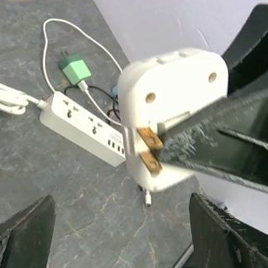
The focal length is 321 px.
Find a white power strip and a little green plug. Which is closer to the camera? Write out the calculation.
White power strip: pixel (83, 126), depth ≈ 48.9 cm
Little green plug: pixel (75, 68), depth ≈ 55.3 cm
Compare the depths: 48.9 < 55.3
Answer: white power strip
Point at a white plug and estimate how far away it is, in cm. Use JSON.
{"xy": [177, 105], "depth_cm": 14.7}
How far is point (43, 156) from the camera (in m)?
0.446
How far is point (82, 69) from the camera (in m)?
0.564
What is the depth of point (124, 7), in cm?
79.6
